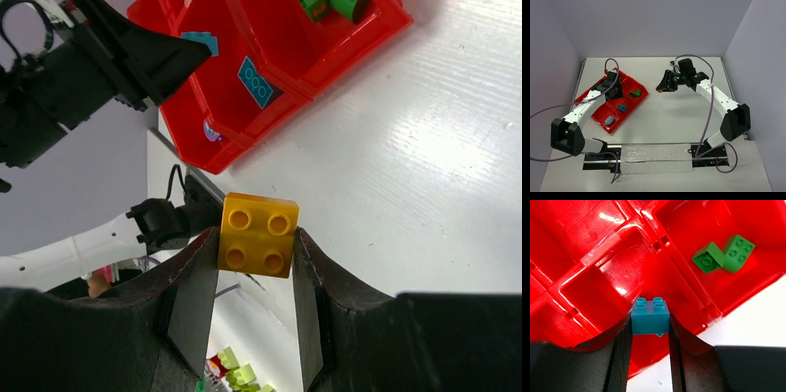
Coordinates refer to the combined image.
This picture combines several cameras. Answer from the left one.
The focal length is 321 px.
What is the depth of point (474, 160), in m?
0.26
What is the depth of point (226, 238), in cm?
13.6
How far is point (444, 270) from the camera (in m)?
0.30
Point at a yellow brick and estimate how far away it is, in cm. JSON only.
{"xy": [257, 235], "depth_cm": 13.5}
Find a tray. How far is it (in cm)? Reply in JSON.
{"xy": [342, 56], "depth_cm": 29.1}
